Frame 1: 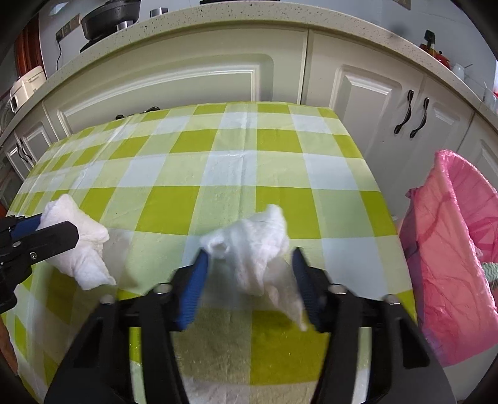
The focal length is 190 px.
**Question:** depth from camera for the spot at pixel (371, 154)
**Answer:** 42.9 centimetres

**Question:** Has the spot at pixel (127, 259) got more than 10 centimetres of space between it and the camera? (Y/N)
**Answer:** Y

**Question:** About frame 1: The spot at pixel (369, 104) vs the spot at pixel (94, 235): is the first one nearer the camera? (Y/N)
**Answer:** N

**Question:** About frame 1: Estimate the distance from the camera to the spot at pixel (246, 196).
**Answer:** 18.3 centimetres

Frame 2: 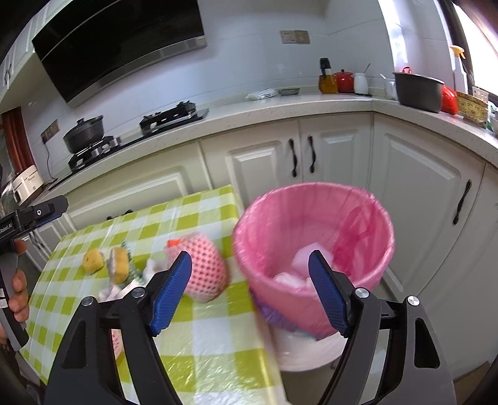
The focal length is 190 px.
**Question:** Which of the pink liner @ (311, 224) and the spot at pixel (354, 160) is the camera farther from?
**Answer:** The spot at pixel (354, 160)

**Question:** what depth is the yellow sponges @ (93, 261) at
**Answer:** 34.2 centimetres

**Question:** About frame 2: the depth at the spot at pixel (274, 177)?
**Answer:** 61.6 centimetres

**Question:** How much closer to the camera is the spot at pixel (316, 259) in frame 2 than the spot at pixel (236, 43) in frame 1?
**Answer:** 14.5 centimetres

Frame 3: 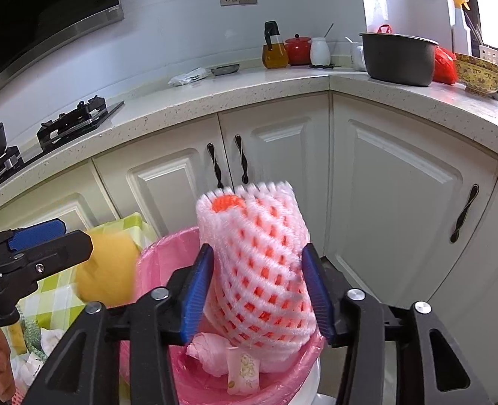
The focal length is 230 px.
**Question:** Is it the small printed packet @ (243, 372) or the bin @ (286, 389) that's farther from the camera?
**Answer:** The small printed packet

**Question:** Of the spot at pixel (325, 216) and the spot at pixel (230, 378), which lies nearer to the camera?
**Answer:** The spot at pixel (230, 378)

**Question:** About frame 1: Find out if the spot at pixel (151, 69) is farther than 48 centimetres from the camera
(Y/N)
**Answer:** N

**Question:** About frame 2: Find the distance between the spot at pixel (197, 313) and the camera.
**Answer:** 25.3 centimetres

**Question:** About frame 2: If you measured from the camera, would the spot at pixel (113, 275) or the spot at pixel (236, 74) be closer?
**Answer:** The spot at pixel (113, 275)

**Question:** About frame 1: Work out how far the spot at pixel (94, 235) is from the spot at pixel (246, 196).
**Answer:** 14.1 centimetres

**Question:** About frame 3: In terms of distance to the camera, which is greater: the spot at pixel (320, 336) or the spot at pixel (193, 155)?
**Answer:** The spot at pixel (193, 155)

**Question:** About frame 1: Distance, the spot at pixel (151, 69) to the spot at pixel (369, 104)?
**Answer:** 47.0 centimetres

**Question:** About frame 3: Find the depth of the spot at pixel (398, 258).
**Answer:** 49.4 centimetres

